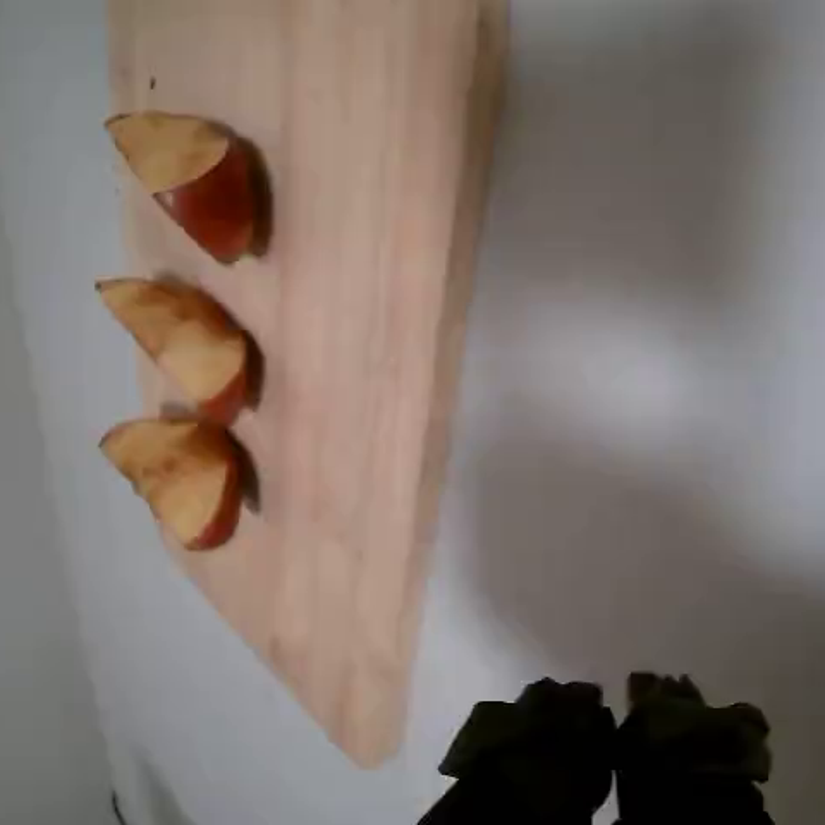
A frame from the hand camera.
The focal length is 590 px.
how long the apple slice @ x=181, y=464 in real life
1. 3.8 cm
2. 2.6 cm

1

